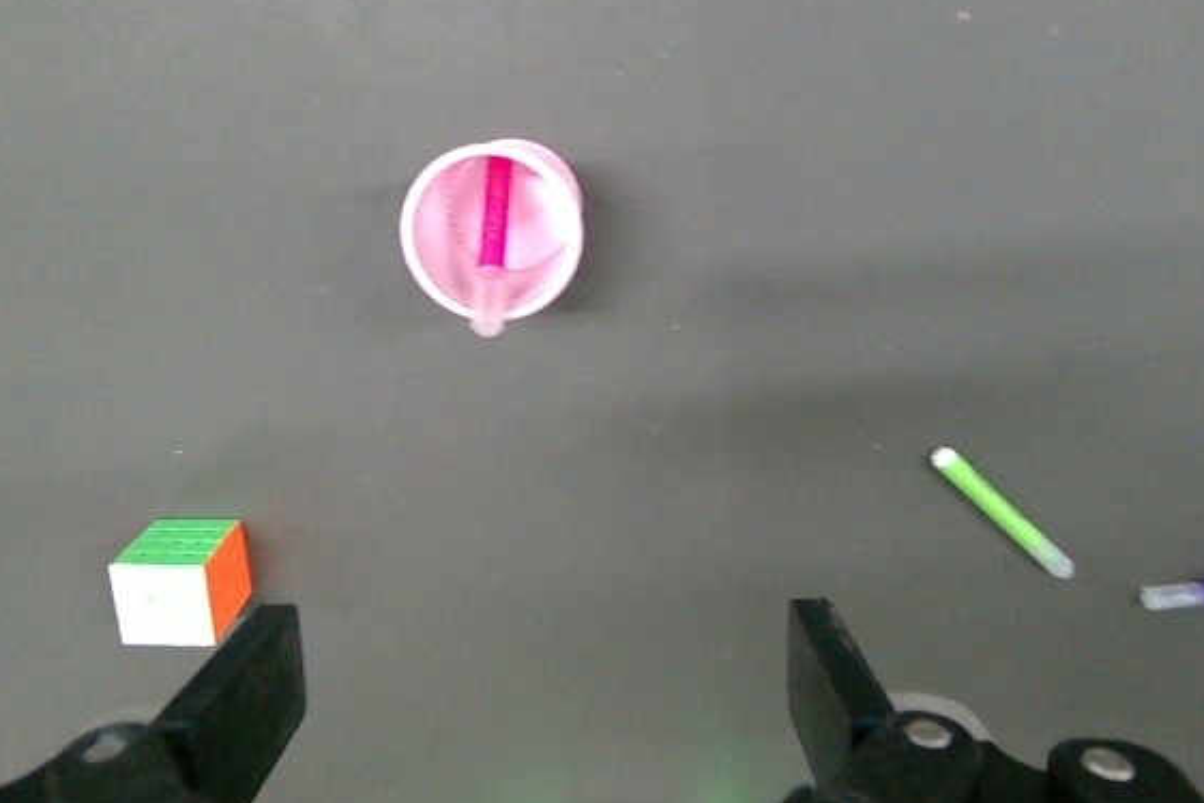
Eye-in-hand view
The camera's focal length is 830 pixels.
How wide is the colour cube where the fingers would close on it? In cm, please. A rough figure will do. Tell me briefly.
Best guess: 9 cm.

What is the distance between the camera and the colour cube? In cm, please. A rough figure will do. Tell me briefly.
About 52 cm from the camera.

